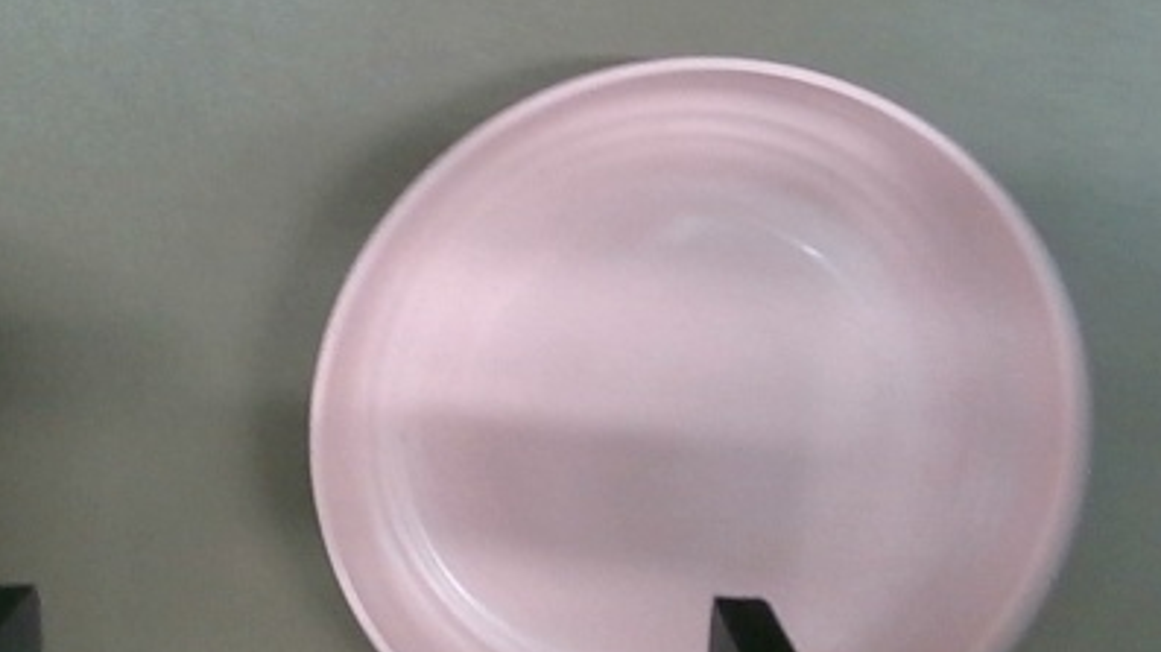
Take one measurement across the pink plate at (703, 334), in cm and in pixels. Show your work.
Real size ≈ 20.1 cm
Edge pixels: (328, 548), (1064, 296)
Size in pixels = sqrt((1064 - 328)^2 + (548 - 296)^2) = 778 px
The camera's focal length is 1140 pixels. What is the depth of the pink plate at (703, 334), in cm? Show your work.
Distance = focal length * real size / size in pixels = 1140 * 20.1 / 778 = 29.5 cm
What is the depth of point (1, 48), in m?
0.30
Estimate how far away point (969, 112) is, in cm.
30.4
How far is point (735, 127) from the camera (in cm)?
29.4
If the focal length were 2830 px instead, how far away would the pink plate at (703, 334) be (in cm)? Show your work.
Distance = focal length * real size / size in pixels = 2830 * 20.1 / 778 = 73.1 cm
